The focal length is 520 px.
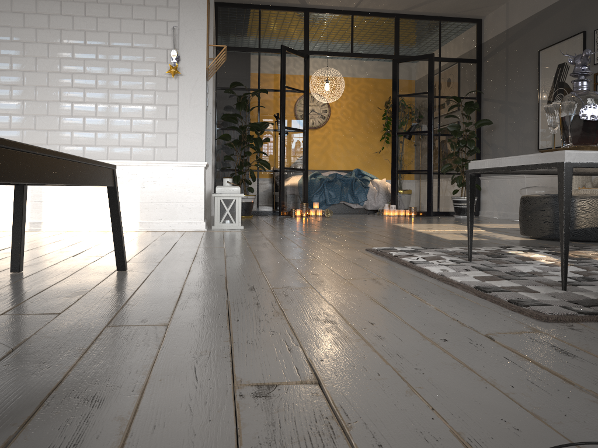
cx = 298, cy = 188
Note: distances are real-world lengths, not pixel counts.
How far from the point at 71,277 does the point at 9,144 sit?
1.13 meters

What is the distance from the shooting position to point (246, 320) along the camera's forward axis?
141 cm

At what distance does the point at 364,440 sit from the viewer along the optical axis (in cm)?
74

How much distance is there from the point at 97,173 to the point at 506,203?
637 centimetres

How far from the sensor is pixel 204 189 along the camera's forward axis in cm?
461

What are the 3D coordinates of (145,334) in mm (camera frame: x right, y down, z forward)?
(-377, 358, 1266)

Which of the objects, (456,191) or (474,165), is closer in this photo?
(474,165)

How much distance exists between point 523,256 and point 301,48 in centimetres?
544

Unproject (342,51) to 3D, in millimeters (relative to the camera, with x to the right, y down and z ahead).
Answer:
(634, -2000, 7529)

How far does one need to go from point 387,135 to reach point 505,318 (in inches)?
359

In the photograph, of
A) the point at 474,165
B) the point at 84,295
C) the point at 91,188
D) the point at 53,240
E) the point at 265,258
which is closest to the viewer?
the point at 84,295

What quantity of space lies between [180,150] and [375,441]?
3.92 meters

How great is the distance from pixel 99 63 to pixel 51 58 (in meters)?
0.39

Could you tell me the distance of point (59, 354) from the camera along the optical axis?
1.11m

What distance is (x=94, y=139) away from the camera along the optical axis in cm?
432

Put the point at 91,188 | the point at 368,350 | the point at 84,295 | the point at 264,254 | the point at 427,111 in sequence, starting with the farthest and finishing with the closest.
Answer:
the point at 427,111, the point at 91,188, the point at 264,254, the point at 84,295, the point at 368,350

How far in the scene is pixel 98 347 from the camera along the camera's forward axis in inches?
45.5

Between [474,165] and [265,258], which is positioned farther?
[265,258]

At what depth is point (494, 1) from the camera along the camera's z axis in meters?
7.13

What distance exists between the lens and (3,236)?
12.3 feet

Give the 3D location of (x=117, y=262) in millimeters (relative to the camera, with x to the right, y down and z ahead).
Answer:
(-776, 315, 2210)

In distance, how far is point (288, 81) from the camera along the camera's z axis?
706 centimetres

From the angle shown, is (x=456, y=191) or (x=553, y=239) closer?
(x=553, y=239)
